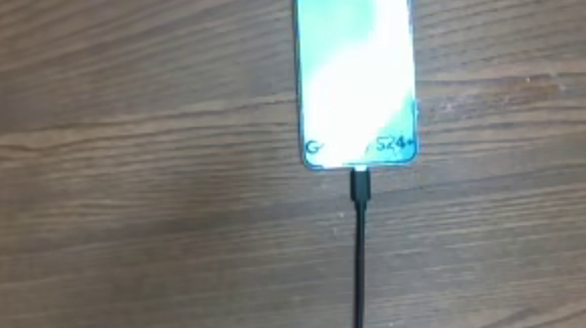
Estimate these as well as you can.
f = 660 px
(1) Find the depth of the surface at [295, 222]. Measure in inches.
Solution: 17.0 in
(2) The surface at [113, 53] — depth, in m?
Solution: 0.430 m
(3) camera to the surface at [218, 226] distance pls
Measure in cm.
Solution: 43.2 cm
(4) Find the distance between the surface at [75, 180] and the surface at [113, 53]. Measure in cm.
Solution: 8.7 cm
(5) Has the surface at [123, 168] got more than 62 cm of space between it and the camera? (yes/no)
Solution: no
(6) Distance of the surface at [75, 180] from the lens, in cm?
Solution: 43.1 cm
